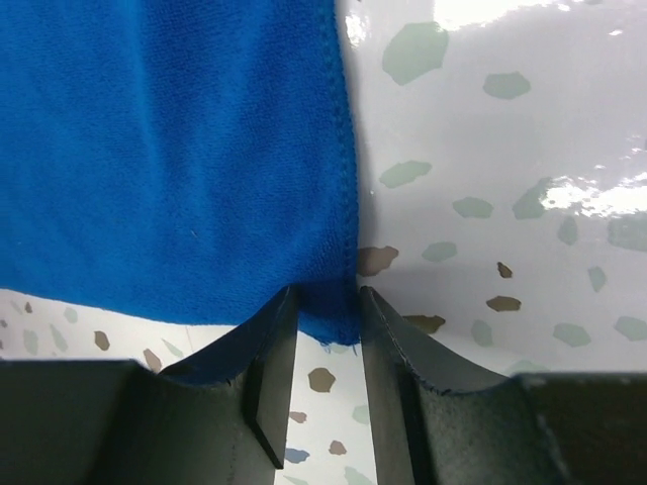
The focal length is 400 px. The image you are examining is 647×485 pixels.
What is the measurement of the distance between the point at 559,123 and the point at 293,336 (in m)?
0.101

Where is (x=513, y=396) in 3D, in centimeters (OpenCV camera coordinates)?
(1.5, 1.3, 3.3)

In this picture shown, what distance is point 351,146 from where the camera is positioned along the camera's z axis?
0.128m

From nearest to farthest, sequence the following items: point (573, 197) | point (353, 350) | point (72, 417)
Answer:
point (72, 417)
point (573, 197)
point (353, 350)

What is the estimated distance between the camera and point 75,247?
0.667 ft

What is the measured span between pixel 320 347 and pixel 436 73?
0.115 meters

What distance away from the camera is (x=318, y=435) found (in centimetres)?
19.6

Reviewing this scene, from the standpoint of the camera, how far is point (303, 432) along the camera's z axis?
0.655 ft

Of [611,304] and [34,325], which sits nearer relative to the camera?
[611,304]

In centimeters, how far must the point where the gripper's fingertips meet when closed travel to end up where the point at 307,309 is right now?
1.3

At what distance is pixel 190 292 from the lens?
0.600ft

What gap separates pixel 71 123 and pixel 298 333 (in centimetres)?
13.4

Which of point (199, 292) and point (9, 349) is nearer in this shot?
point (199, 292)

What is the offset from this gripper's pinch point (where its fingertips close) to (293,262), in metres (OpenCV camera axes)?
(-0.013, -0.013, 0.001)

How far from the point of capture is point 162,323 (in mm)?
208

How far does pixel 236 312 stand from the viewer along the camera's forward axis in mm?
176

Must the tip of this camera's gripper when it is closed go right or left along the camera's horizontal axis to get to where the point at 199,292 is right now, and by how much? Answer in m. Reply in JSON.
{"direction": "left", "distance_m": 0.059}

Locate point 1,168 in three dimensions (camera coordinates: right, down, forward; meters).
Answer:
(-0.168, -0.041, 0.200)

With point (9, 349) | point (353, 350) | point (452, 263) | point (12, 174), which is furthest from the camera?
point (9, 349)

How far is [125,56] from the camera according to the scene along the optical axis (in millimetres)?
145

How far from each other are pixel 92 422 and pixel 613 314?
138 millimetres

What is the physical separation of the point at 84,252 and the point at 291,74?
14.9cm

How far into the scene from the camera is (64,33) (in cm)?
15.1

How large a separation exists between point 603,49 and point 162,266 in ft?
0.582

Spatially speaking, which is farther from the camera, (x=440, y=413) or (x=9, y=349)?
(x=9, y=349)

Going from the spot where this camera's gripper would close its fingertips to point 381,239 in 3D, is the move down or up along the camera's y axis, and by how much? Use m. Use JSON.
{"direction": "up", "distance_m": 0.021}

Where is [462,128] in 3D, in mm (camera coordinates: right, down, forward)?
(38, -35, 116)
